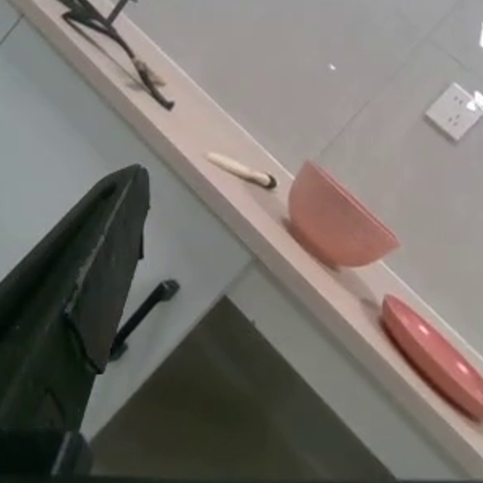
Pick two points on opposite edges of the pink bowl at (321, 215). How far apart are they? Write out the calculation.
Real size ~ 12.2 cm
Endpoints: (291, 187), (372, 262)
Size in the image = sqrt((372 - 291)**2 + (262 - 187)**2) = 110 px
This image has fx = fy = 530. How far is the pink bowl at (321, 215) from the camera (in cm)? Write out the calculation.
Distance from the camera = focal length * real size / size in the image = 530 * 12.2 / 110 = 58.8 cm
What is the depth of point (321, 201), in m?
0.560
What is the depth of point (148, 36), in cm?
120.8
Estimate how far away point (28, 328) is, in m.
0.078
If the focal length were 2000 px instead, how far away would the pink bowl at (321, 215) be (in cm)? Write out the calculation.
Distance from the camera = focal length * real size / size in the image = 2000 * 12.2 / 110 = 221.8 cm
